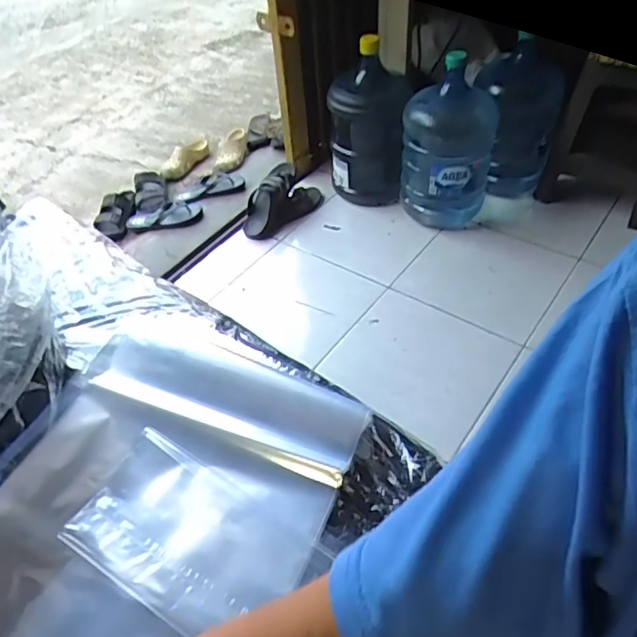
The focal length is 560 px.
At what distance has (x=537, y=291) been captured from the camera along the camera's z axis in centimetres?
154.5

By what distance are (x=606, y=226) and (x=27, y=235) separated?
59.89 inches

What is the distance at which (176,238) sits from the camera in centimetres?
189.7

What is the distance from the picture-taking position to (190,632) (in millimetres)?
445

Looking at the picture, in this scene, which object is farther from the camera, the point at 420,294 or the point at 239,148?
the point at 239,148

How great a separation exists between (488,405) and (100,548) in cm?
97.7

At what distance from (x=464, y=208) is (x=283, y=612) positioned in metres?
1.568

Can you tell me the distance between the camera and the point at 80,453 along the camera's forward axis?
1.874 ft

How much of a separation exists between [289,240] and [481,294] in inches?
24.33

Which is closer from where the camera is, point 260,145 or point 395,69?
point 395,69

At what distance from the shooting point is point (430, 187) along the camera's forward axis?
5.287ft

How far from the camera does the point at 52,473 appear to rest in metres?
0.559

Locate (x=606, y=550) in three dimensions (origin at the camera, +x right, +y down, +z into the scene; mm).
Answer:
(101, 82, 196)

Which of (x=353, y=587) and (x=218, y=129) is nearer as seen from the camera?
(x=353, y=587)

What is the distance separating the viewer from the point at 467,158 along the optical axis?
1521mm

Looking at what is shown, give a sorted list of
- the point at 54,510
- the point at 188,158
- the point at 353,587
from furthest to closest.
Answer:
the point at 188,158, the point at 54,510, the point at 353,587

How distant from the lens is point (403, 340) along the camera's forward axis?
146.4 centimetres

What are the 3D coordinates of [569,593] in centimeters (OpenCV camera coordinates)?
(8.9, 9.8, 19.7)

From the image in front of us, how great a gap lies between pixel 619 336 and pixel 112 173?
8.139ft

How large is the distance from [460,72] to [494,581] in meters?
1.414

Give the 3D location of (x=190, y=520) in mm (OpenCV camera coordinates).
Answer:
(-117, 185, 512)

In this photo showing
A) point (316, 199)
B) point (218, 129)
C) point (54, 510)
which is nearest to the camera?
point (54, 510)

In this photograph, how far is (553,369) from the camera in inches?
8.70
